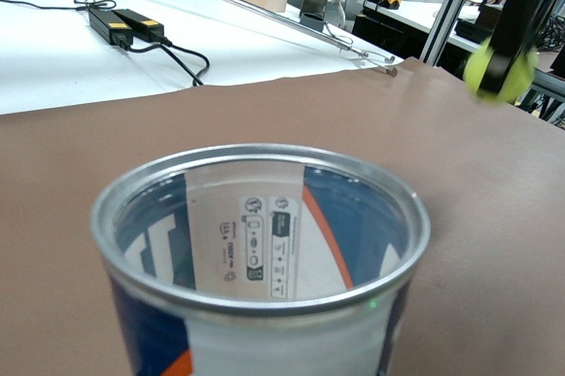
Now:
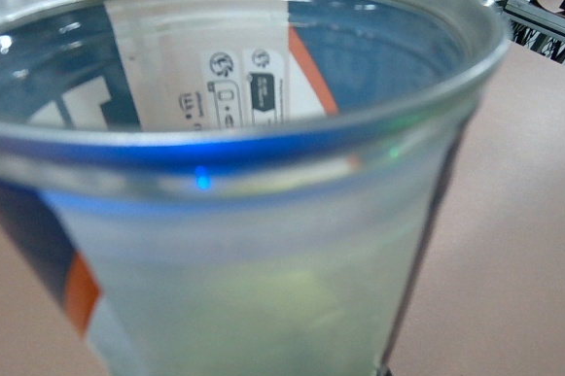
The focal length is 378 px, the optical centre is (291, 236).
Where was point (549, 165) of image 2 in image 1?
[551, 235]
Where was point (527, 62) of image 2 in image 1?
[522, 125]
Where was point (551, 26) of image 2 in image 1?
[542, 84]
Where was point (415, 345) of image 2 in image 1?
out of view
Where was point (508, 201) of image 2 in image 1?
[514, 276]
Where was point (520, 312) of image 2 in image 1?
out of view
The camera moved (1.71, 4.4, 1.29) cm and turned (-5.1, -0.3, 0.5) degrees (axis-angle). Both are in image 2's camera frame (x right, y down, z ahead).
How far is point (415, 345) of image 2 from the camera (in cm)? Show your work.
Match in image 1: out of view, so can't triangulate
Depth by eye ≈ 26.3 cm
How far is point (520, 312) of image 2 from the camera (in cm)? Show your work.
Match in image 1: out of view, so can't triangulate
Depth by eye ≈ 30.5 cm
